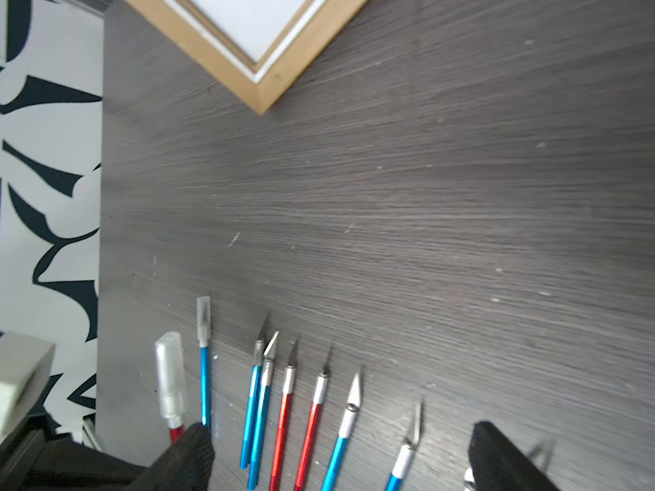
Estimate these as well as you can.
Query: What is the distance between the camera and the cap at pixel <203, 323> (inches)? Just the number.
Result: 13.6
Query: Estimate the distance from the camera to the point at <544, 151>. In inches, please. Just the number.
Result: 5.8
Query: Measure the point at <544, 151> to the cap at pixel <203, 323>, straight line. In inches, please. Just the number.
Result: 12.7
